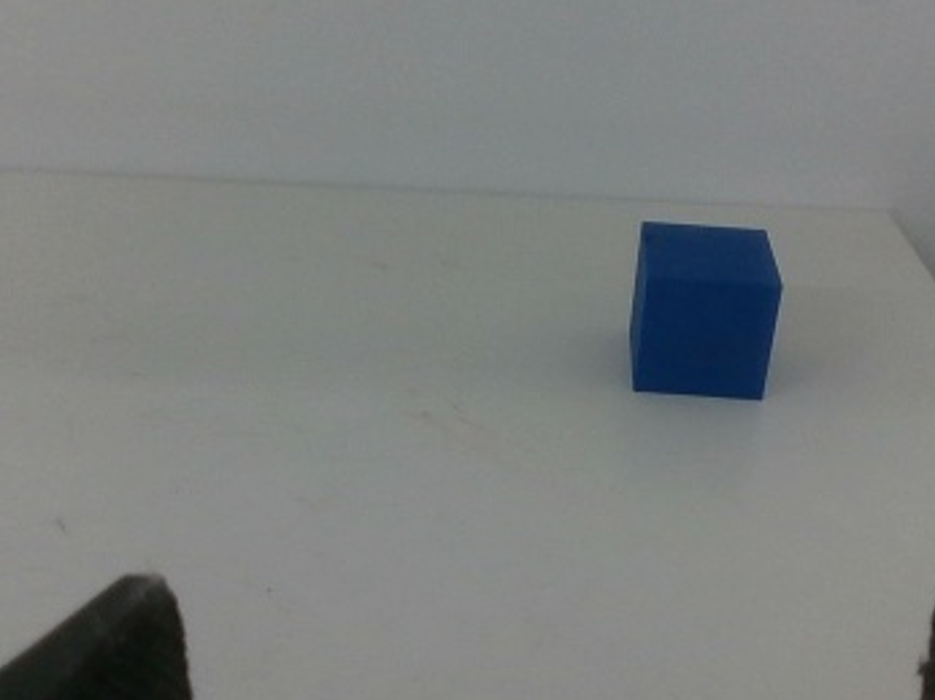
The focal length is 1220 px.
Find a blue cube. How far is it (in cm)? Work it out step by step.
Position in the image: (706, 309)
Endpoints: (700, 397), (712, 224)
Span in the image = √((712 − 700)² + (397 − 224)²) = 173 px
True span ≈ 7.0 cm
Distance from the camera = focal length × true span ÷ span in the image = 1220 × 7.0 ÷ 173 = 49.4 cm
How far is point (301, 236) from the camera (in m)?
0.593
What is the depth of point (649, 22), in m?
0.606
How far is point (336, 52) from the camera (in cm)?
61.9
